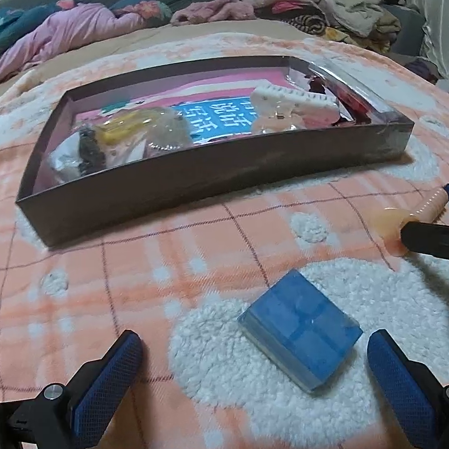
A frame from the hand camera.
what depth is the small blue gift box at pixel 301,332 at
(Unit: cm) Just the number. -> 10.2
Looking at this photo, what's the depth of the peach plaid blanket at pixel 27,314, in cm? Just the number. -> 11.0
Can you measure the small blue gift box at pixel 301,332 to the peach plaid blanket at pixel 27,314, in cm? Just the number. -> 13.8
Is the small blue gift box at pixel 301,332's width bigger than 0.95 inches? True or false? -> True
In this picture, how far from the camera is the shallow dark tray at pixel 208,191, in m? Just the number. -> 0.165
